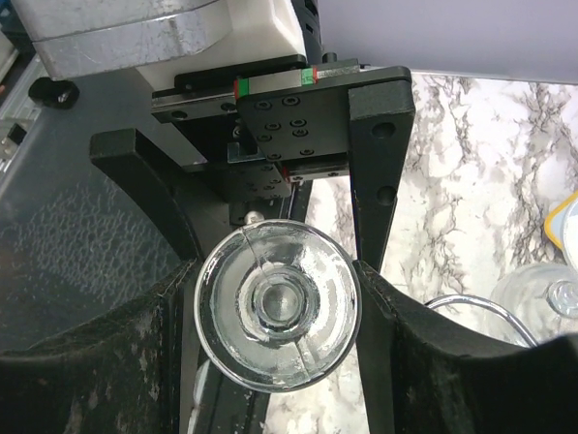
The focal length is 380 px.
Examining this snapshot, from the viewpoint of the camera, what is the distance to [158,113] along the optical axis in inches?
5.79

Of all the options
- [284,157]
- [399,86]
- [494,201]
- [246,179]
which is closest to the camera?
[399,86]

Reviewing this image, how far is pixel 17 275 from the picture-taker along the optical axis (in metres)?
0.566

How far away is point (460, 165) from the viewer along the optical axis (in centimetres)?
57.5

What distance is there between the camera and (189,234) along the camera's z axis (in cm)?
17.3

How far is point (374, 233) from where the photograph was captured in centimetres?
16.3

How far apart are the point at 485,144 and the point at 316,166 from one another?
0.489 metres

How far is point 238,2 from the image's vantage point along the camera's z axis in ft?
0.348

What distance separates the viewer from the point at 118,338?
0.075 metres

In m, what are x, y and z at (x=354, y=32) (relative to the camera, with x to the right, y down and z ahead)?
(0.117, -0.328, 0.672)

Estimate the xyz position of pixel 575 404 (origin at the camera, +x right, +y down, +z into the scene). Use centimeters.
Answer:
(2.5, 1.6, 3.2)

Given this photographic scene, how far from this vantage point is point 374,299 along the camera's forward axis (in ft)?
0.322

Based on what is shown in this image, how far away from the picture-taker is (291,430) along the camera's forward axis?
43.8 cm

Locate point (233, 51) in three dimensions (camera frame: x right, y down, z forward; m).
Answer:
(-0.018, -0.055, 0.127)

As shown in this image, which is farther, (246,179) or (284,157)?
(246,179)

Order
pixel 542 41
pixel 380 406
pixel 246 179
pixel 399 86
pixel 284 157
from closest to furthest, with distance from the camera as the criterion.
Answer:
1. pixel 380 406
2. pixel 399 86
3. pixel 284 157
4. pixel 246 179
5. pixel 542 41

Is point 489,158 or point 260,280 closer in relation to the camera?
point 260,280

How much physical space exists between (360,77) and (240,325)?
90 millimetres

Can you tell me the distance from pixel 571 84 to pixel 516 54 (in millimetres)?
102

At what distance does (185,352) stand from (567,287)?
1.700 ft

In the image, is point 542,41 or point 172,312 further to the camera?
point 542,41

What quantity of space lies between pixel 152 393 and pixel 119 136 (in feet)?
0.309

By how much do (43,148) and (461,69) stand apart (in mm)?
774
